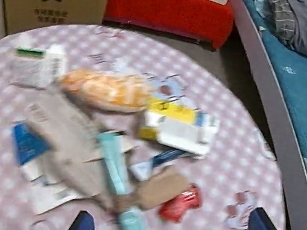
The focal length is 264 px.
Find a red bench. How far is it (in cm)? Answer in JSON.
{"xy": [167, 3], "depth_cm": 129.9}
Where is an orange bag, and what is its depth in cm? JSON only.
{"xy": [106, 88], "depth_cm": 31.8}
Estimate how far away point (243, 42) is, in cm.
136.0
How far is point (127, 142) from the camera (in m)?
0.304
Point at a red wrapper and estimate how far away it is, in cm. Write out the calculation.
Pixel: (180, 204)
Edge pixels: (162, 219), (200, 192)
Size in pixels = √((200 - 162)² + (219 - 192)²) = 47 px
Real size ≈ 5.7 cm
Depth = focal length × real size / size in pixels = 264 × 5.7 / 47 = 32.0 cm
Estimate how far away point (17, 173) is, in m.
0.269
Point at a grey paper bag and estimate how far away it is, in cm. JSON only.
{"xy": [71, 138], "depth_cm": 24.7}
